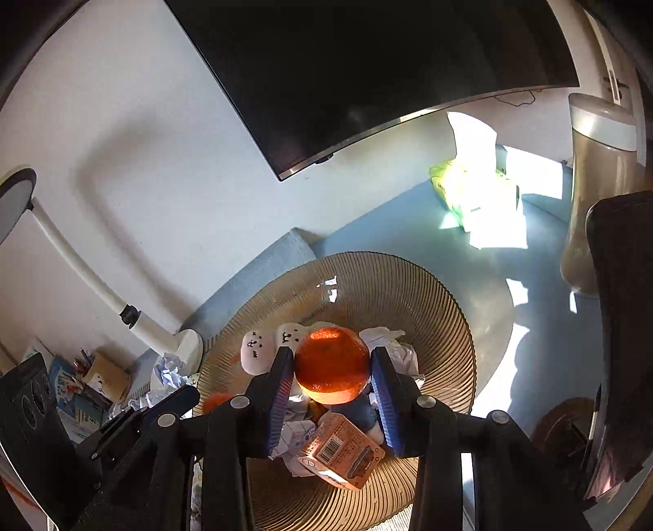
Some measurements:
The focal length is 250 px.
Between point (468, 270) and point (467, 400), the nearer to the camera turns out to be point (467, 400).
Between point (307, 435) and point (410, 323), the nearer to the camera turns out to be point (307, 435).
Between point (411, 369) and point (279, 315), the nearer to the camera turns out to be point (411, 369).
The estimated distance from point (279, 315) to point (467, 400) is 222mm.
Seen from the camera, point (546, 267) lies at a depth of 218mm.
